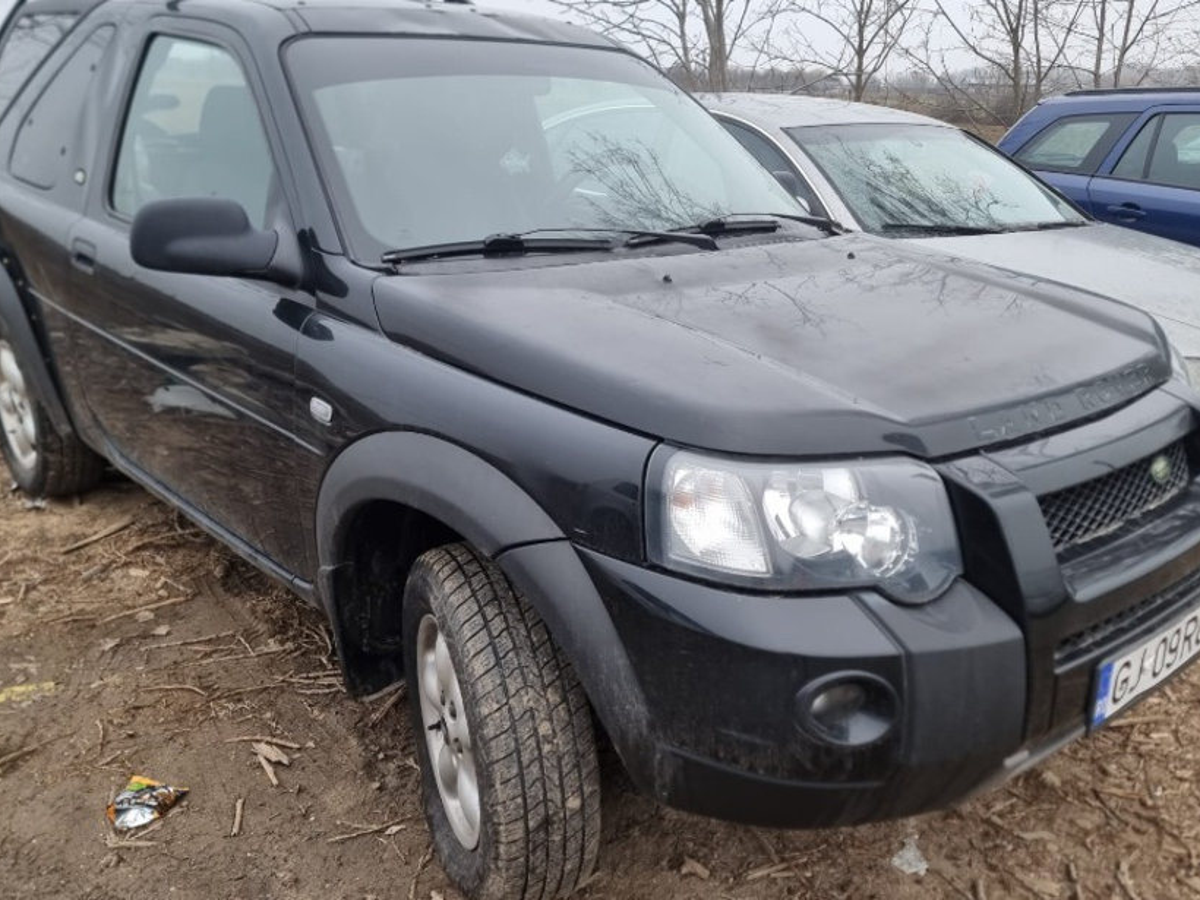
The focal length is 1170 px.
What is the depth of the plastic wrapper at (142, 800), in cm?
275.6
